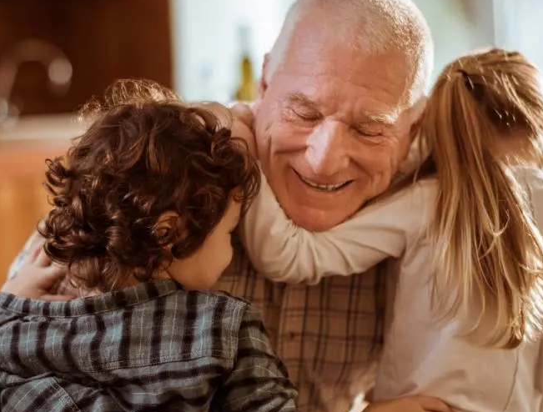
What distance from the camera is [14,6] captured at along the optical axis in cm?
426

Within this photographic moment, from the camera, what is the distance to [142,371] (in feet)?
3.83

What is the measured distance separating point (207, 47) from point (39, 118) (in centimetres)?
80

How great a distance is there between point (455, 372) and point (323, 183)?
338mm

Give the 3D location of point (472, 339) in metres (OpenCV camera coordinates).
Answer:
(0.29, 0.19, 1.39)

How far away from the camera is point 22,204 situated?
3.31 meters

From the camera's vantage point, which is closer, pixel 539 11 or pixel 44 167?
pixel 44 167

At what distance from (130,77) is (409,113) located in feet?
9.66

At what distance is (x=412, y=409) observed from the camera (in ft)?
4.50

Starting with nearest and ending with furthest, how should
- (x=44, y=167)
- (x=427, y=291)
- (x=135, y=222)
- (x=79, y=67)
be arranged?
(x=135, y=222) < (x=427, y=291) < (x=44, y=167) < (x=79, y=67)

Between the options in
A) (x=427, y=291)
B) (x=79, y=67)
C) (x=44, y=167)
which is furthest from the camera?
(x=79, y=67)

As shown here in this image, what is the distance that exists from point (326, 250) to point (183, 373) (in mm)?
337

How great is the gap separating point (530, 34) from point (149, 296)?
3845 millimetres

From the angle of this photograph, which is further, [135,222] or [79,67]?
[79,67]

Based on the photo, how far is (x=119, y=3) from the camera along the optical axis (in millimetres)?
4217

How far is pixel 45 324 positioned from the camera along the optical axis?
3.99ft

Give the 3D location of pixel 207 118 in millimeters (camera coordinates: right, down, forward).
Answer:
(-86, -117, 1287)

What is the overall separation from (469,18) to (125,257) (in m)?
3.81

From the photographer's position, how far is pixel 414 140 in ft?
4.98

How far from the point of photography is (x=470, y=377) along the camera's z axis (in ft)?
4.58

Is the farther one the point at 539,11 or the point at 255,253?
the point at 539,11

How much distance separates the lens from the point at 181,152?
1.22 m

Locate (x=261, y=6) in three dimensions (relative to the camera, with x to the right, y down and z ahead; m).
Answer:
(-0.05, -0.97, 4.67)
